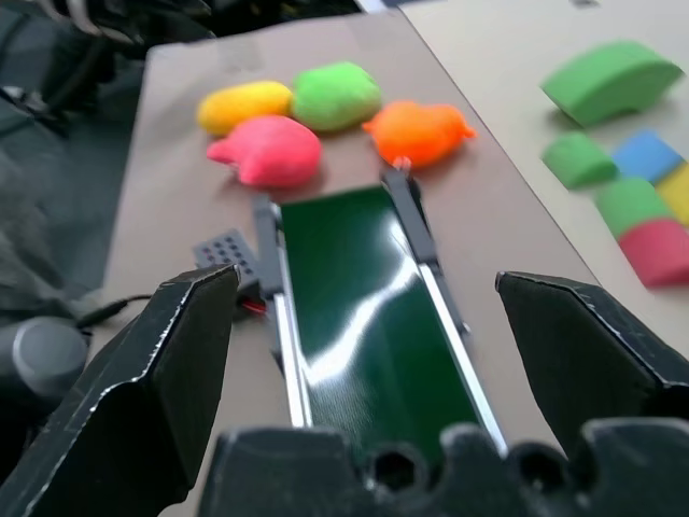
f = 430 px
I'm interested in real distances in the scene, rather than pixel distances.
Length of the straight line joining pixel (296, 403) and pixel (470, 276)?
175 mm
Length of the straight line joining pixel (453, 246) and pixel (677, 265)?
150 mm
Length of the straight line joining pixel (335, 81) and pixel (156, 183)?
209 mm
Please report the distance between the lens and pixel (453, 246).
343 mm
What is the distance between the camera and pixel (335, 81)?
435 mm
